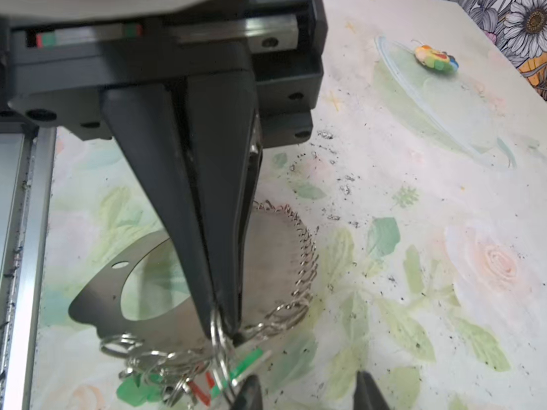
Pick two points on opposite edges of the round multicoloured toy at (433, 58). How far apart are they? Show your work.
True size ≈ 7.0 cm
Opposite edges: (414, 51), (457, 68)
Size in pixels = √((457 - 414)² + (68 - 51)²) = 46 px
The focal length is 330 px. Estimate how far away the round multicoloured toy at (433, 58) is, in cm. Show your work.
Depth = focal length · true size / size in pixels = 330 · 7.0 / 46 = 50.2 cm
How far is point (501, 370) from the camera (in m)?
0.272
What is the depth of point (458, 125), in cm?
45.8
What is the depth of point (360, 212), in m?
0.320
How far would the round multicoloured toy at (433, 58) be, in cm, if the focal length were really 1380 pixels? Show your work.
Depth = focal length · true size / size in pixels = 1380 · 7.0 / 46 = 210.0 cm
